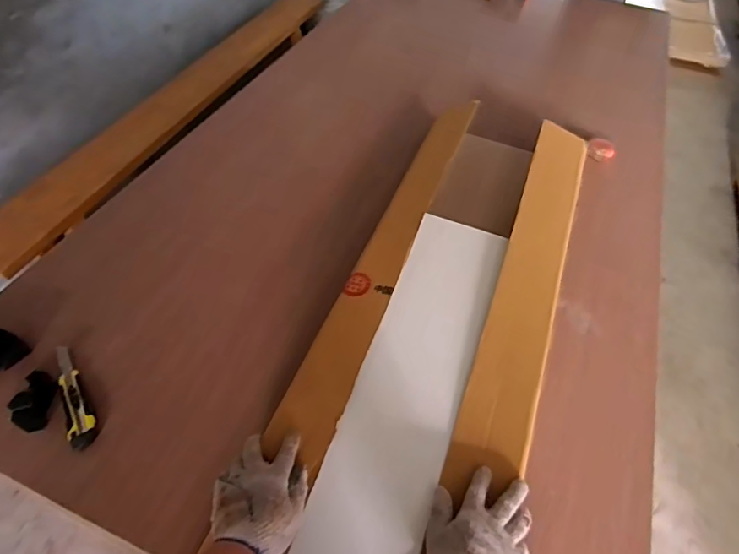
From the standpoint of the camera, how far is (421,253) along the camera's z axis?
37.52 inches

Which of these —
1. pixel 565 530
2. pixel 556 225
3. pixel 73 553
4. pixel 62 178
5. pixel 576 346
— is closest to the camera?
pixel 565 530

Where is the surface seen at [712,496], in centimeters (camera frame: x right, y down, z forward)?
(118.2, 75.7, 168.7)

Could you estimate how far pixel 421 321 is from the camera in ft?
2.807

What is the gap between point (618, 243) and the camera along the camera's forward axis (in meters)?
1.159

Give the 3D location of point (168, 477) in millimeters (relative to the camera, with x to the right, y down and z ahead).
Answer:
(-309, 308, 772)

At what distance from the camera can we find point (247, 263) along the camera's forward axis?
1039 mm

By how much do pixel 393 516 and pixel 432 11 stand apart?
7.344 feet

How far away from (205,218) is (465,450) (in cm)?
73.4

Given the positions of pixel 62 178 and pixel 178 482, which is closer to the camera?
pixel 178 482

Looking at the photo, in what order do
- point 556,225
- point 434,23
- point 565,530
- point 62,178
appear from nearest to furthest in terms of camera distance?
point 565,530
point 556,225
point 62,178
point 434,23

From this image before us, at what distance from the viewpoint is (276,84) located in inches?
60.62

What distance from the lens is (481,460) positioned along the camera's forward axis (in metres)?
0.728

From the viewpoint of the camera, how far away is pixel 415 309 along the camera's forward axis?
2.842 ft

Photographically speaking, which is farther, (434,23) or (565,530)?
(434,23)

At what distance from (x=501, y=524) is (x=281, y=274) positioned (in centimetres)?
61.4

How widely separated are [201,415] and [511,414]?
511 millimetres

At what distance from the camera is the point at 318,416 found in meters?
0.758

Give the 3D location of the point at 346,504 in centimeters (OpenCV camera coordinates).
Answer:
(-3.1, 31.2, 68.4)

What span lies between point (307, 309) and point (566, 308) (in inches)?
20.79

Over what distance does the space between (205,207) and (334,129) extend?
18.31 inches

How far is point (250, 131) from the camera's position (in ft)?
4.301

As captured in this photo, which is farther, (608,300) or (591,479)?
(608,300)
